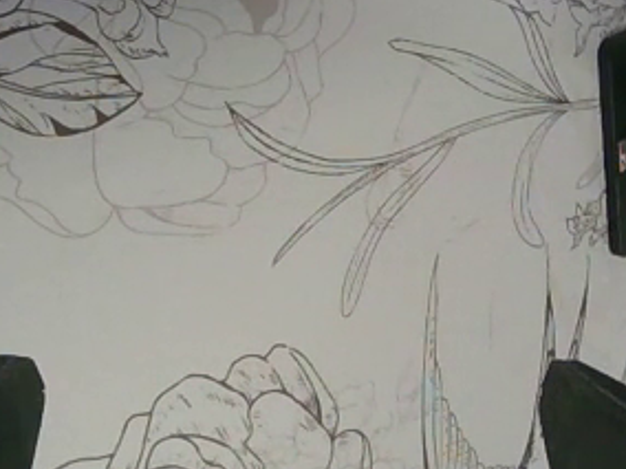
When you look at this picture and think about how far things are from the camera, which would you say is nearer, the point at (300, 31) or the point at (543, 31)? Tell me briefly. The point at (300, 31).
In terms of distance from the camera, does the point at (184, 357) exceed the point at (384, 421)? Return a boolean. False
Say which is more distant from the camera: the point at (177, 384) or the point at (497, 285). Answer in a sentence. The point at (497, 285) is more distant.
